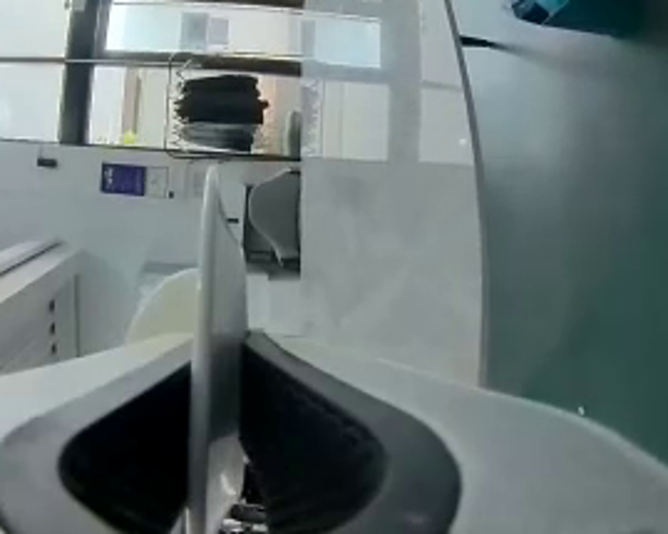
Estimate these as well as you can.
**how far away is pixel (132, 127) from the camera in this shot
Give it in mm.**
About 3377 mm.

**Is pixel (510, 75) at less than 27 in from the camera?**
Nope

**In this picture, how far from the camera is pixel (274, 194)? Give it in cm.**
It's 199.0 cm away.

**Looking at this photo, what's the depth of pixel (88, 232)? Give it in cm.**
About 330.4 cm from the camera.

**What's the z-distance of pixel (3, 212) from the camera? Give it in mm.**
It's about 2993 mm away.

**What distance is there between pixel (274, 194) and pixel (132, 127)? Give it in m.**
It's about 2.482 m.

